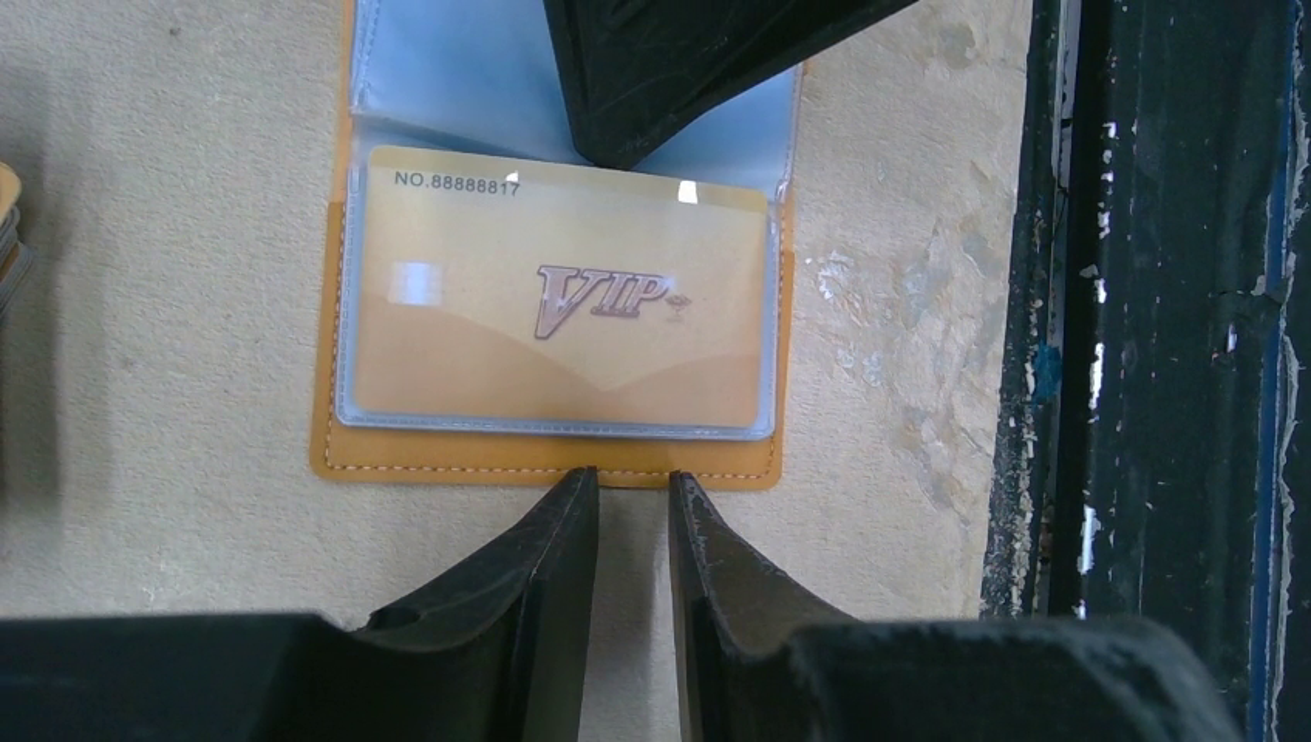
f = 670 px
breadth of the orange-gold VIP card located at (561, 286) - 0.06 meters.
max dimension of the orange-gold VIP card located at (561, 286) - 0.09 meters.
